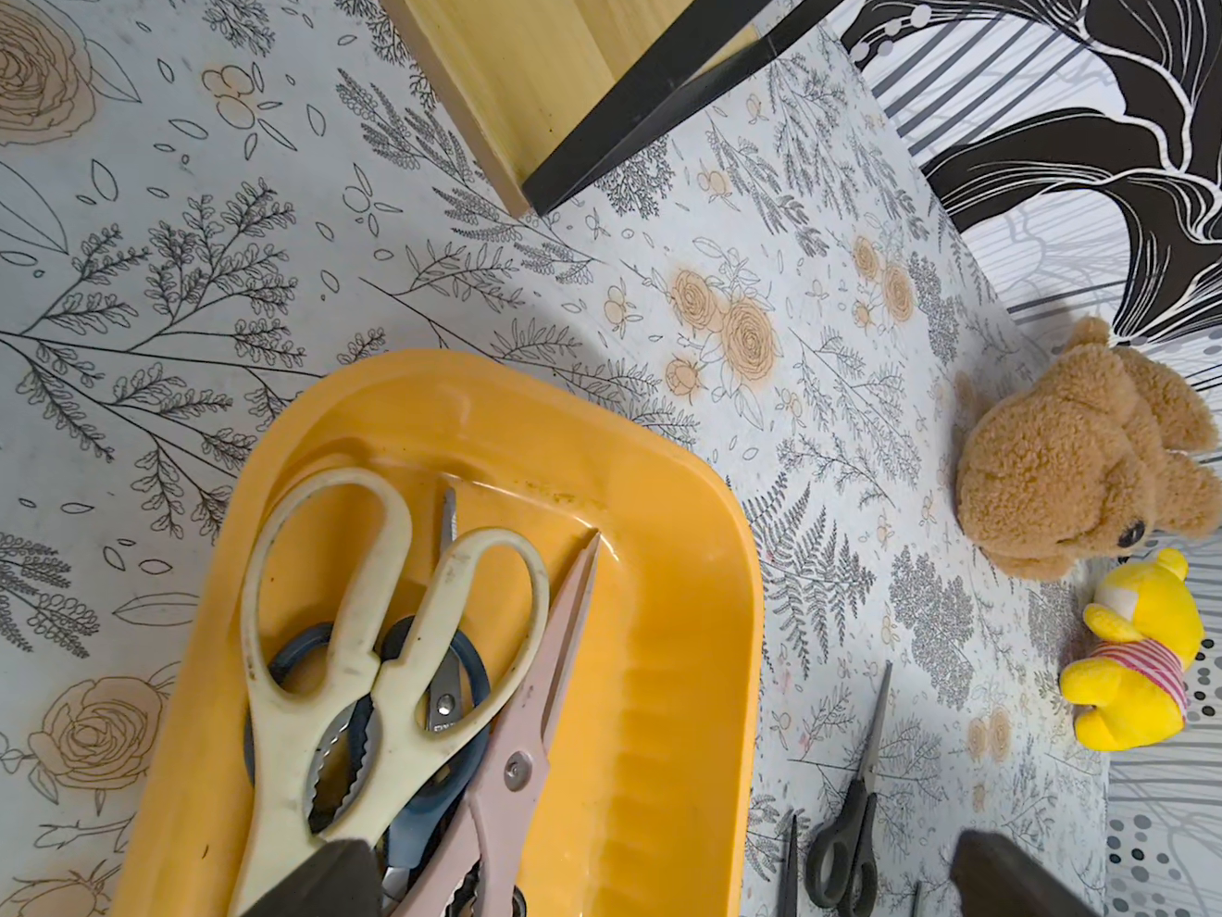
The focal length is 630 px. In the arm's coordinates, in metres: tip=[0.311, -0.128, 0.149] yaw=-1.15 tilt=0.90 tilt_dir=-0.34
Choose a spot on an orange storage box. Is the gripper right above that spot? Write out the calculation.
Orange storage box: at (553, 468)
Where the gripper would land: (399, 742)
Gap right in the image ≈ 0.049 m
Gap up in the image ≈ 0.080 m
Image right, in the arm's axes = (cos(yaw), sin(yaw)) = (cos(-1.15), sin(-1.15)) = (0.408, -0.913)
Image up, in the arm's axes = (-sin(yaw), cos(yaw)) = (0.913, 0.408)
Move = gap right × image right + gap up × image up = 0.049 × (0.408, -0.913) + 0.080 × (0.913, 0.408) = (0.093, -0.012) m
Goal = tip + move = (0.311, -0.128) + (0.093, -0.012) = (0.404, -0.140) m
Distance to move = √(0.093² + (-0.012)²) = 0.094 m
Lined up (within 0.02 m)? 0.094 ≥ 0.02, so no
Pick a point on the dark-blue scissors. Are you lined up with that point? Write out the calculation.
Dark-blue scissors: at (842, 865)
Where the gripper would land: (399, 742)
Gap right in the image ≈ 0.245 m
Gap up in the image ≈ -0.096 m
Image right, in the arm's axes = (cos(yaw), sin(yaw)) = (cos(-1.15), sin(-1.15)) = (0.408, -0.913)
Image up, in the arm's axes = (-sin(yaw), cos(yaw)) = (0.913, 0.408)
Move = gap right × image right + gap up × image up = 0.245 × (0.408, -0.913) + (-0.096) × (0.913, 0.408) = (0.012, -0.263) m
Goal = tip + move = (0.311, -0.128) + (0.012, -0.263) = (0.323, -0.391) m
Distance to move = √(0.012² + (-0.263)²) = 0.263 m
Lined up (within 0.02 m)? 0.263 ≥ 0.02, so no
